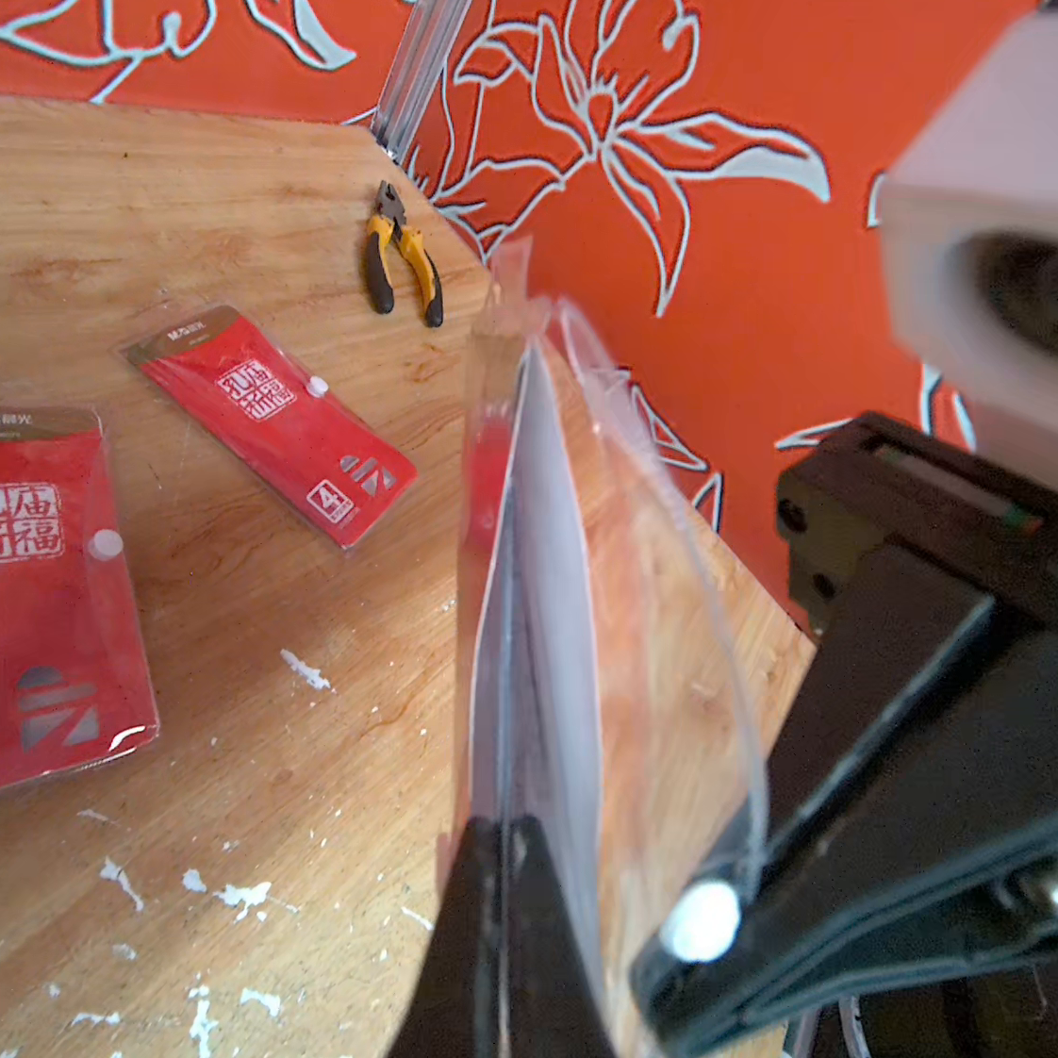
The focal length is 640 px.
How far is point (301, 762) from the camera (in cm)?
28.4
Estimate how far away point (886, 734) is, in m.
0.101
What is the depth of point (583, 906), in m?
0.105
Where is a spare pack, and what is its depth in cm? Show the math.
Location: (8, 607)
Endpoints: (14, 407), (27, 780)
Size in the image = √((27 − 14)² + (780 − 407)²) = 373 px
True size ≈ 16.0 cm
Depth = focal length × true size / size in the image = 640 × 16.0 / 373 = 27.5 cm
